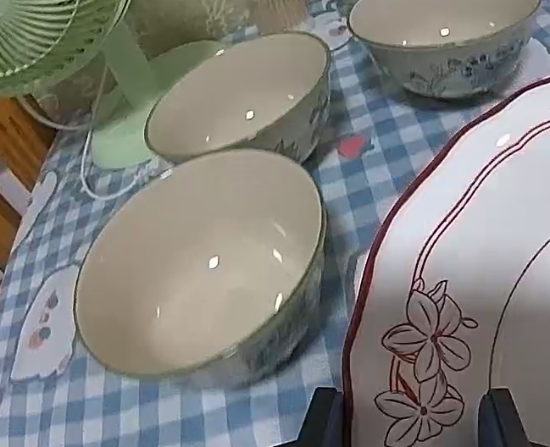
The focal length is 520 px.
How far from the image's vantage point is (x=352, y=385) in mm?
119

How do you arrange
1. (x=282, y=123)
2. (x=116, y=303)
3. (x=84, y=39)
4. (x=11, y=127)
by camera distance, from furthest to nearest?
(x=11, y=127)
(x=84, y=39)
(x=282, y=123)
(x=116, y=303)

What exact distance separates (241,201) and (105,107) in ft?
1.009

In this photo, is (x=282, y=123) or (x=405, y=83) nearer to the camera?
(x=282, y=123)

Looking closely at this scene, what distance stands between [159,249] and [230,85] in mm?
147

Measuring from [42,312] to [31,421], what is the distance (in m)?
0.089

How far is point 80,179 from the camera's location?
18.72 inches

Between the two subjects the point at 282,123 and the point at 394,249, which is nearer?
the point at 394,249

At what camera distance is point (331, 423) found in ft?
0.341

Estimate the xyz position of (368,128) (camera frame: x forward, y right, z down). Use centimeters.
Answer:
(35.6, 6.3, -6.7)

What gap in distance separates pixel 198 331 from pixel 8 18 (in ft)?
0.810

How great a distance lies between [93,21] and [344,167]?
0.212m

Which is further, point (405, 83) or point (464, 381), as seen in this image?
point (405, 83)

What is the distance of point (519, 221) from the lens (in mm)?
132

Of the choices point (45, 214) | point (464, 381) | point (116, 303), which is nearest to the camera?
point (464, 381)

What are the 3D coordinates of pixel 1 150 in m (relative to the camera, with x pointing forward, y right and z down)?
(0.590, -0.351, -0.095)

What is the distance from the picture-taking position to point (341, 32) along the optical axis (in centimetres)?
46.6

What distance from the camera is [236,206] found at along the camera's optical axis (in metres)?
0.272

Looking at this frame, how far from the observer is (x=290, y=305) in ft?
0.640

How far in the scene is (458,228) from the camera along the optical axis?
0.132m

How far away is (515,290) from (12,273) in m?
0.428

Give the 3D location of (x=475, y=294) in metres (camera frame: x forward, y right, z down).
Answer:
(0.129, 0.052, 0.019)

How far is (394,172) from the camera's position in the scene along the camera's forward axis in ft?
1.039
